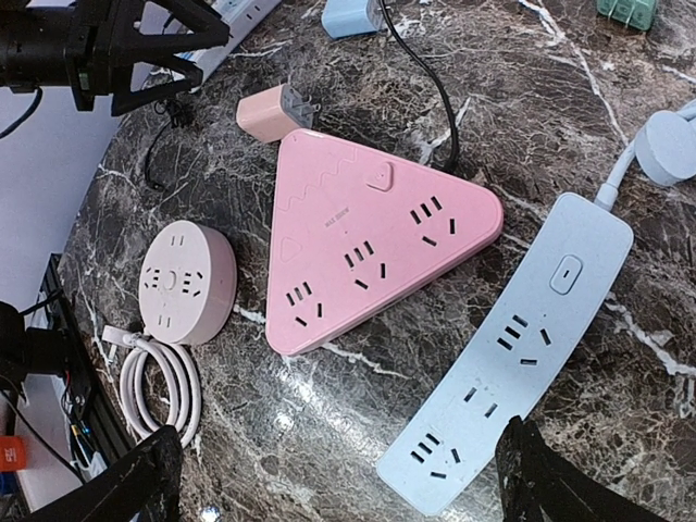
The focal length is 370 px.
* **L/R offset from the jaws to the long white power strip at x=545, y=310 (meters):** right: 0.093
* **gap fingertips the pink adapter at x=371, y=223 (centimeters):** 12.4
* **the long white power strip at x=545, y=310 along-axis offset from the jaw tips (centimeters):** 6.4
